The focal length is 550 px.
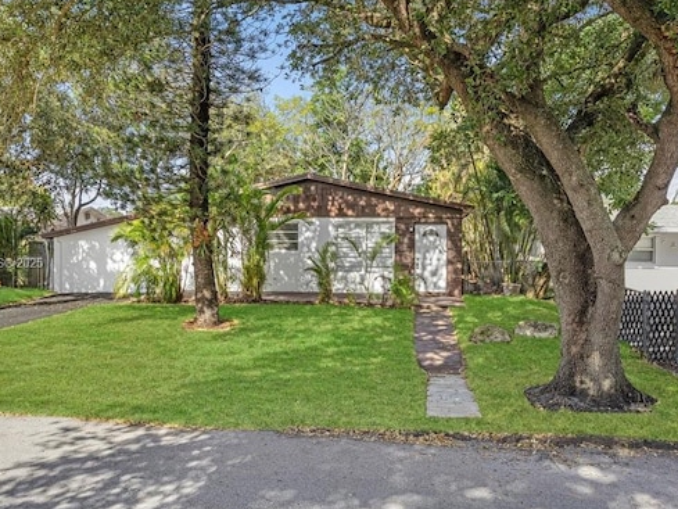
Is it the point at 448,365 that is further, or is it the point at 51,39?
the point at 448,365

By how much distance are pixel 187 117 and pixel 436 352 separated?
6.22 metres

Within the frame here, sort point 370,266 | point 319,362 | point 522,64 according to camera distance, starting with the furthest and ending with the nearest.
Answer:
point 370,266 → point 319,362 → point 522,64

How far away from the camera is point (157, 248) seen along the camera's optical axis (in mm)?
13602

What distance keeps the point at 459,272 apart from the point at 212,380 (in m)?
10.6

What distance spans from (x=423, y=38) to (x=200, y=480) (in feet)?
15.9

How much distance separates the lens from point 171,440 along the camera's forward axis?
4.84 metres

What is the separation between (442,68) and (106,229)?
1466cm

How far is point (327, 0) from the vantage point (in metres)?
7.68

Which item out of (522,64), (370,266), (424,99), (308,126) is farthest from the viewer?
(308,126)

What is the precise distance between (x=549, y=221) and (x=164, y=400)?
4704 millimetres

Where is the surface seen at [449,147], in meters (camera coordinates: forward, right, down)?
(10.89, 2.16, -2.09)

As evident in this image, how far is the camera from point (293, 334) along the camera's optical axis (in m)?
9.70

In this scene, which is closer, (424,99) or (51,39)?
(51,39)

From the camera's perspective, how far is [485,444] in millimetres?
4803

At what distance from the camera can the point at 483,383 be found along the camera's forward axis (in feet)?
22.0

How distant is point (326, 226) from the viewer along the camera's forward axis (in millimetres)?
16332

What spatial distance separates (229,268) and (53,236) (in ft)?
24.1

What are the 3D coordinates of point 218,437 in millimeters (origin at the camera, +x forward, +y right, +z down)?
(4904, -1100, 1668)

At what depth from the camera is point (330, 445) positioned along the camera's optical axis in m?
4.72

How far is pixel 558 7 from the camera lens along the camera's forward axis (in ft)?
18.9

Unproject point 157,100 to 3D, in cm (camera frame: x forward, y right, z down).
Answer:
(991, -333, -282)

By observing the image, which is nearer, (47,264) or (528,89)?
(528,89)
